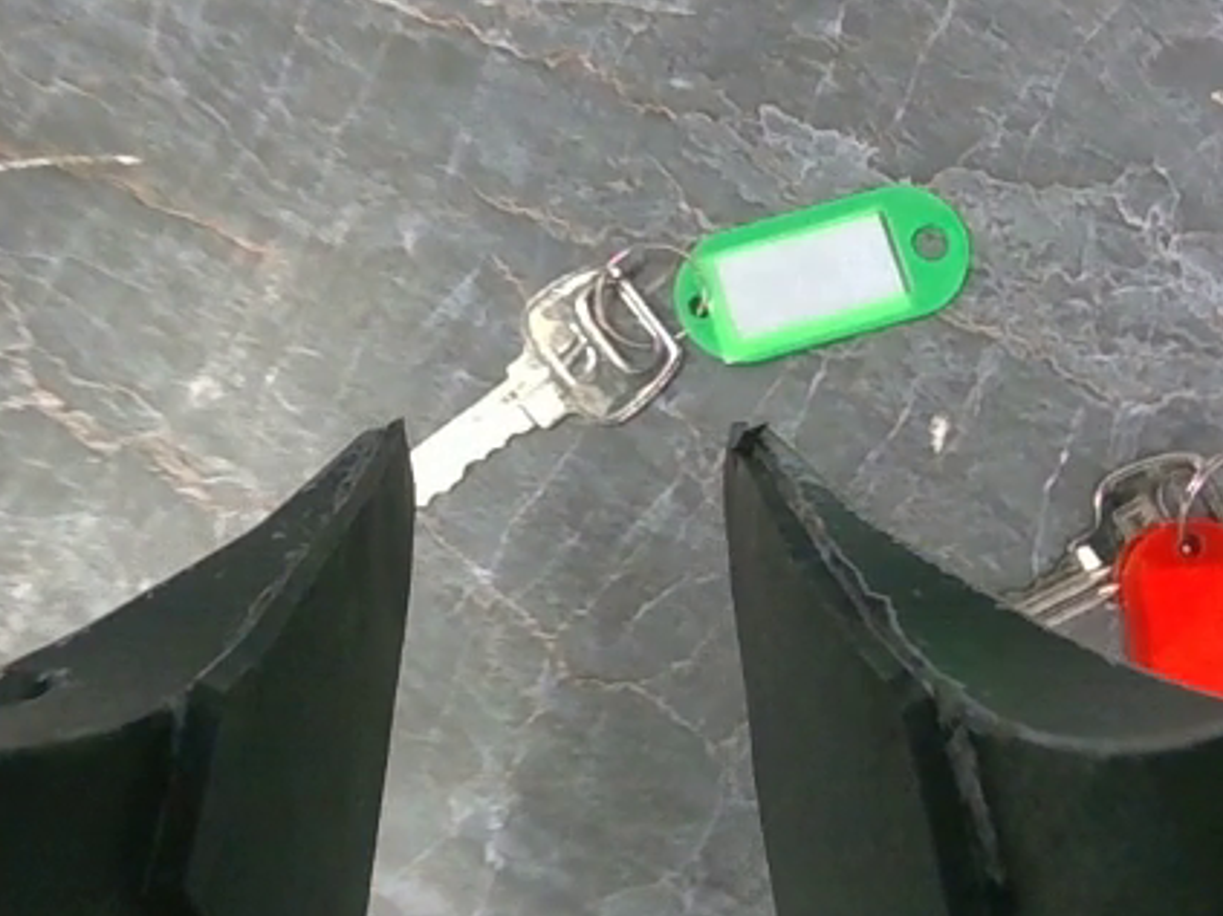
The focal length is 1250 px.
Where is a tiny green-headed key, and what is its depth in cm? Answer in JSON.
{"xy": [845, 267], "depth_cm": 20.2}
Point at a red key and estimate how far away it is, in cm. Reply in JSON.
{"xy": [1186, 570], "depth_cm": 19.3}
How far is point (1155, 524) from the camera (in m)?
0.198
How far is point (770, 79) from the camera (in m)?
0.210
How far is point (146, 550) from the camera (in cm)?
20.2
